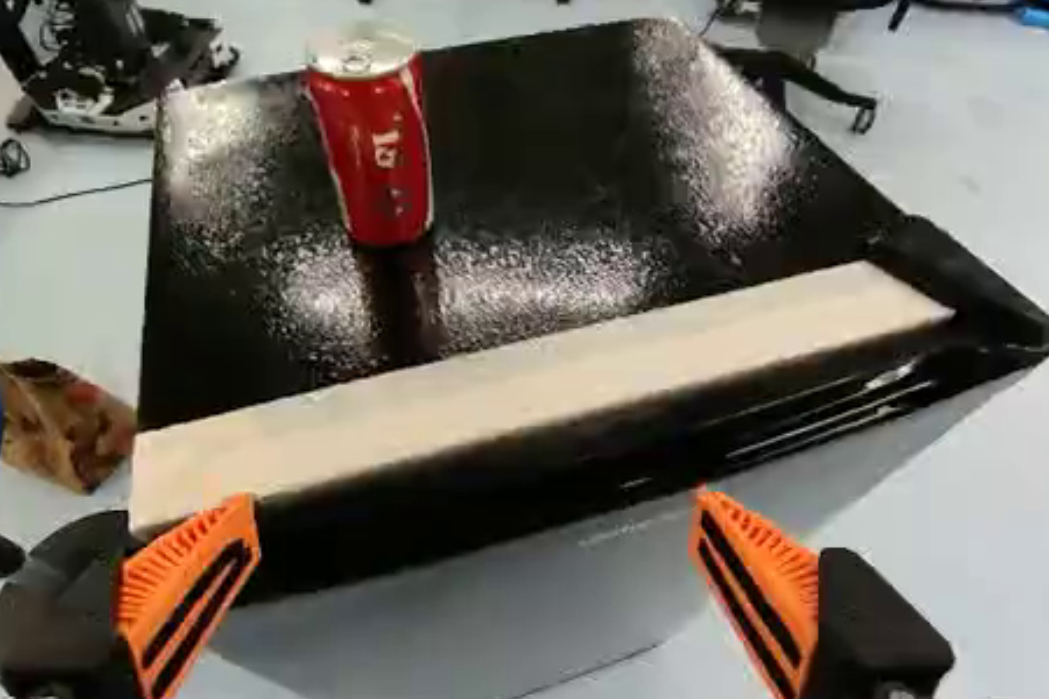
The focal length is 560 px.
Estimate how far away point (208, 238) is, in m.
0.358
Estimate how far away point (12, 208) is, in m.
1.638
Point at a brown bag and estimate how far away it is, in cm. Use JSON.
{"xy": [50, 413], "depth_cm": 95.5}
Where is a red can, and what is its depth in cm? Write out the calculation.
Position in the image: (374, 143)
Opposite edges: (325, 151), (427, 129)
Apparent size = sqrt((427 - 325)^2 + (151 - 129)^2) = 104 px
Actual size ≈ 5.6 cm
Distance = focal length * actual size / apparent size = 560 * 5.6 / 104 = 30.2 cm
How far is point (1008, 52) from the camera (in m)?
2.119
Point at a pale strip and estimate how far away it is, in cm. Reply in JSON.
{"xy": [539, 385], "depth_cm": 27.8}
